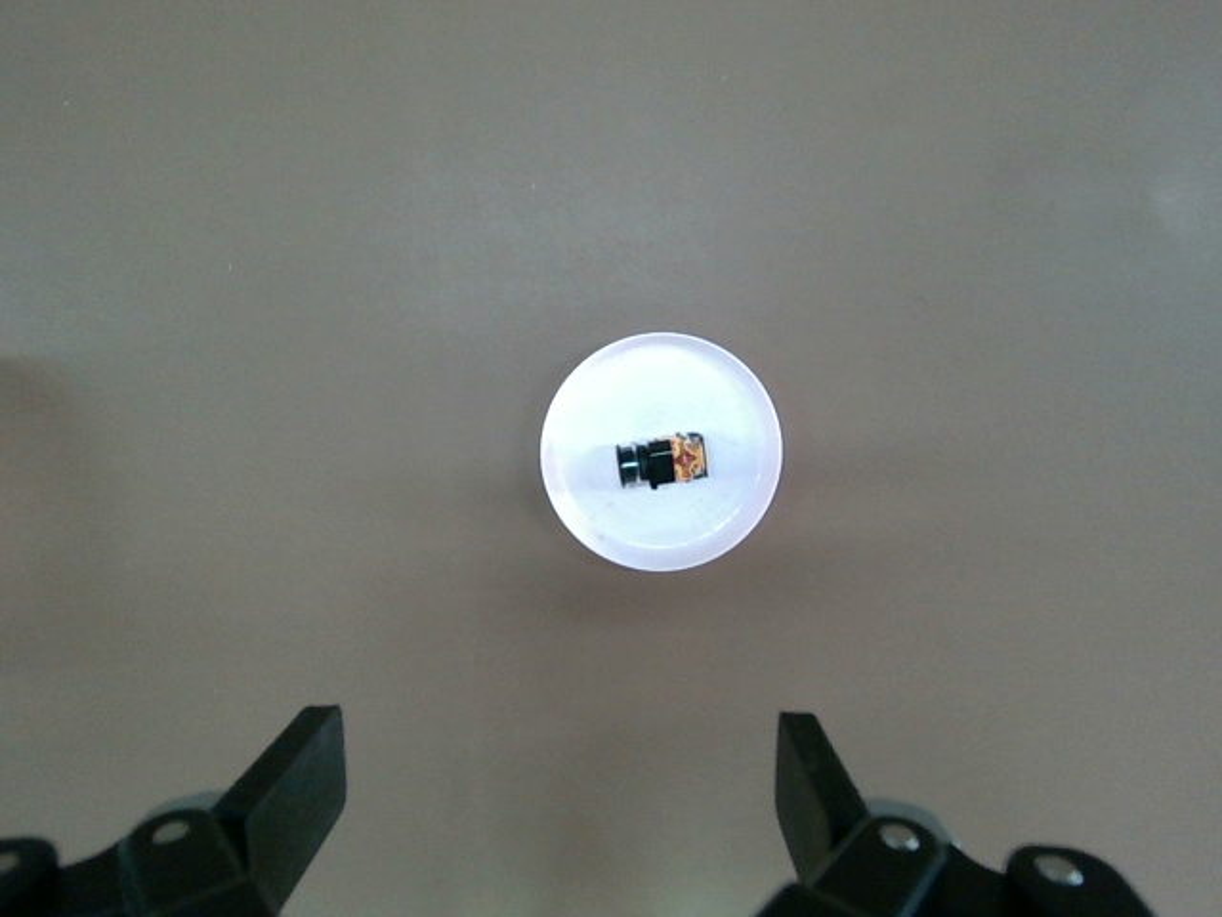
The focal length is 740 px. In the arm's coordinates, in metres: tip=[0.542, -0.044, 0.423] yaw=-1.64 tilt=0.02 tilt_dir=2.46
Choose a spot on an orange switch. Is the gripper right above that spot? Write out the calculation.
Orange switch: pixel (667, 463)
Spot straight below the gripper: (603, 465)
Offset right in the picture: about 0.048 m
Offset up in the picture: about 0.004 m
Picture right, in the arm's axes = (cos(yaw), sin(yaw)) = (cos(-1.64), sin(-1.64)) = (-0.069, -0.998)
Picture up, in the arm's axes = (-sin(yaw), cos(yaw)) = (0.998, -0.069)
Move = offset right * picture right + offset up * picture up = 0.048 * (-0.069, -0.998) + 0.004 * (0.998, -0.069) = (0.001, -0.048) m
Goal = tip + move = (0.542, -0.044) + (0.001, -0.048) = (0.543, -0.092) m
Distance to move = sqrt(0.001^2 + (-0.048)^2) = 0.048 m
Lined up (within 0.02 m)? 0.048 >= 0.02, so no
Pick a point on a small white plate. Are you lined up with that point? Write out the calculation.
Small white plate: pixel (659, 532)
Spot straight below the gripper: (603, 465)
Offset right in the picture: about 0.044 m
Offset up in the picture: about -0.055 m
Picture right, in the arm's axes = (cos(yaw), sin(yaw)) = (cos(-1.64), sin(-1.64)) = (-0.069, -0.998)
Picture up, in the arm's axes = (-sin(yaw), cos(yaw)) = (0.998, -0.069)
Move = offset right * picture right + offset up * picture up = 0.044 * (-0.069, -0.998) + (-0.055) * (0.998, -0.069) = (-0.058, -0.040) m
Goal = tip + move = (0.542, -0.044) + (-0.058, -0.040) = (0.484, -0.084) m
Distance to move = sqrt((-0.058)^2 + (-0.040)^2) = 0.070 m
Lined up (within 0.02 m)? 0.070 >= 0.02, so no
